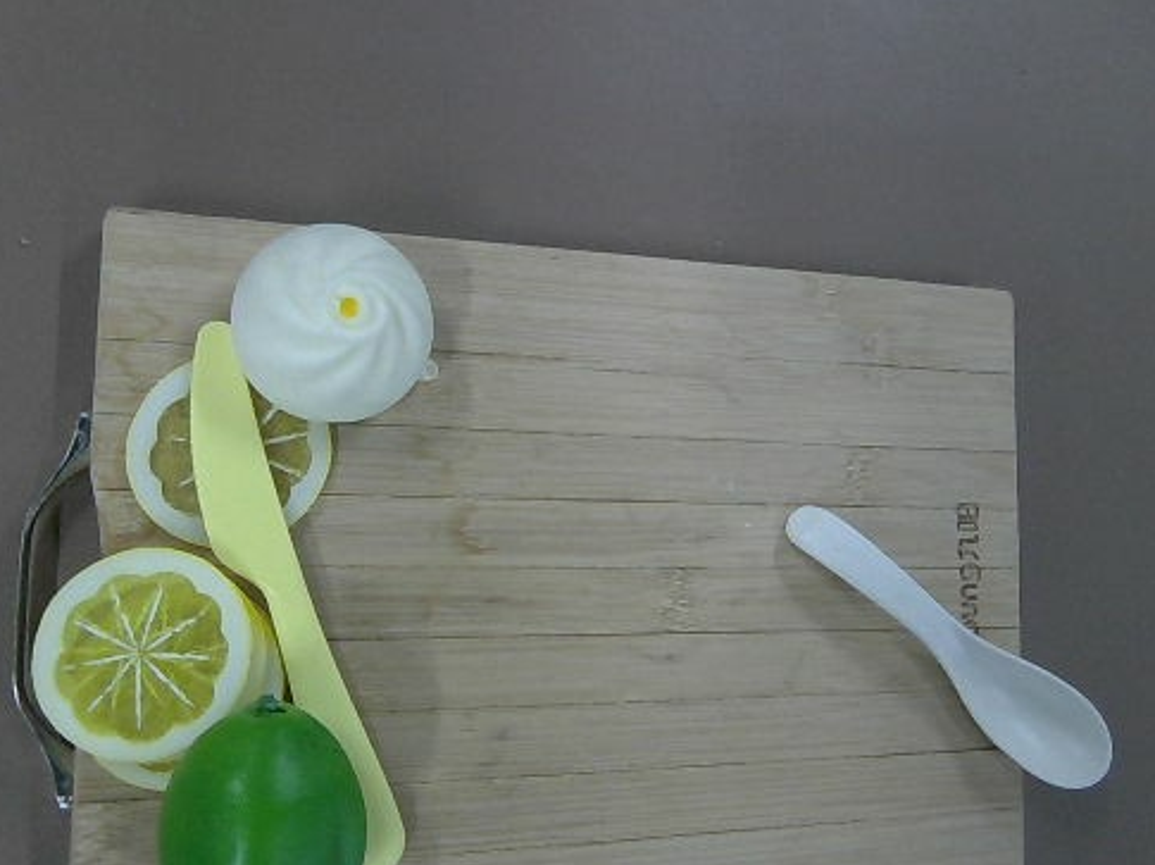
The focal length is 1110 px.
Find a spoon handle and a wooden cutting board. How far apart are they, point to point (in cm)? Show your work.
Spoon handle: at (818, 532), depth ≈ 39.6 cm
Wooden cutting board: at (665, 747), depth ≈ 38.1 cm
Difference in the image plane ≈ 9.1 cm
Depth difference = 39.6 - 38.1 = 1.5 cm
Total distance = sqrt(difference in the image plane^2 + depth difference^2) = sqrt(9.1^2 + 1.5^2) = 9.2 cm
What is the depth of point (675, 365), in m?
0.395
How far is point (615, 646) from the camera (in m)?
0.378
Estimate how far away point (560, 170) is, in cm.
40.2
